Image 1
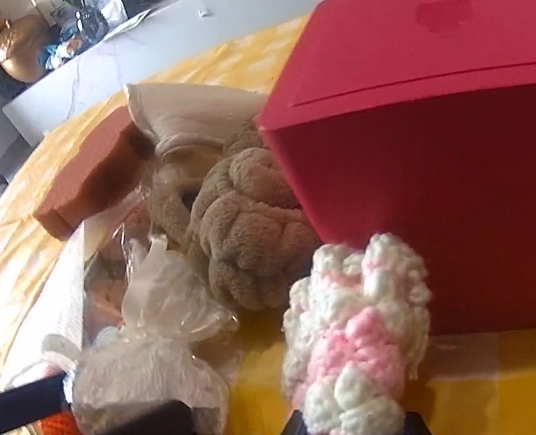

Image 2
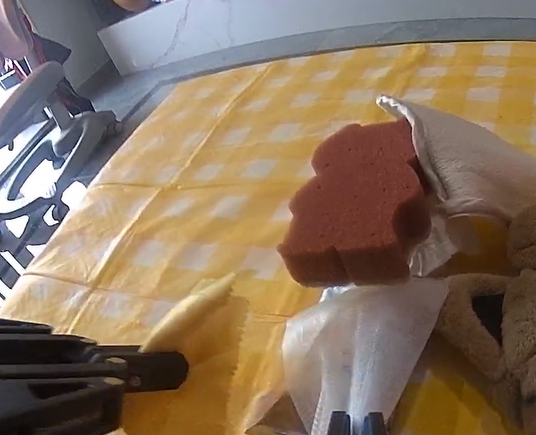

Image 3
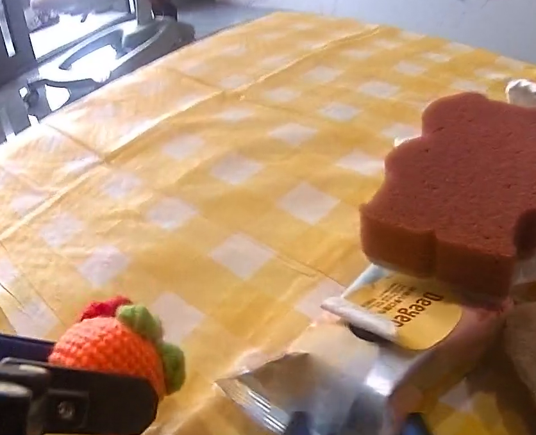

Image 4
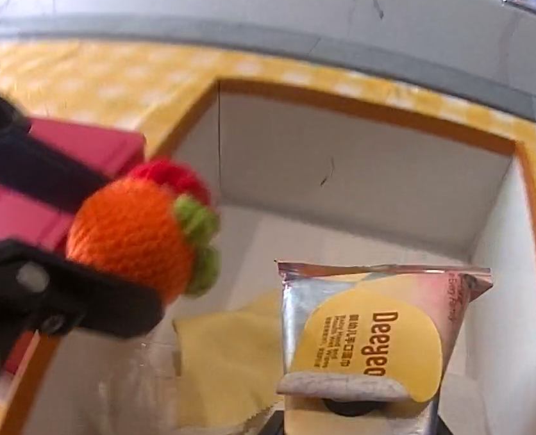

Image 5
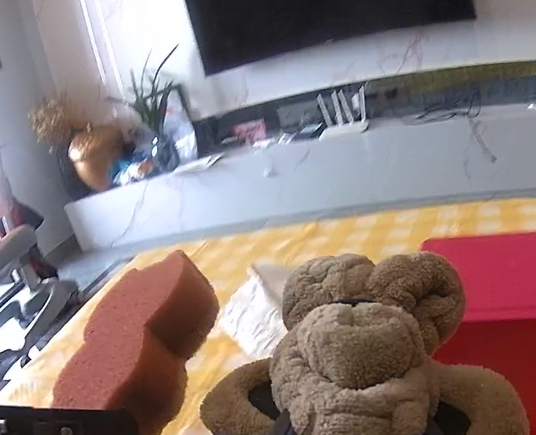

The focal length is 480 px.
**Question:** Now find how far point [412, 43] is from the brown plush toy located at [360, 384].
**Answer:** 202.1 centimeters.

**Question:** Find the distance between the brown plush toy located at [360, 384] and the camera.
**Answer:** 12.0 centimeters.

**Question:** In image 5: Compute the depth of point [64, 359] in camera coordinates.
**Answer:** 63.5 centimeters.

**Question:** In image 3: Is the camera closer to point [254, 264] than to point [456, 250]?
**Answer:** No.

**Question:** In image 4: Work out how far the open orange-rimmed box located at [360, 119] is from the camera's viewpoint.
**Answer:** 31.3 centimeters.

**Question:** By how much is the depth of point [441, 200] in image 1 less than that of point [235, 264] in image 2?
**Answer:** 23.1 centimeters.

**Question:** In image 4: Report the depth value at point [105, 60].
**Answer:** 60.8 centimeters.

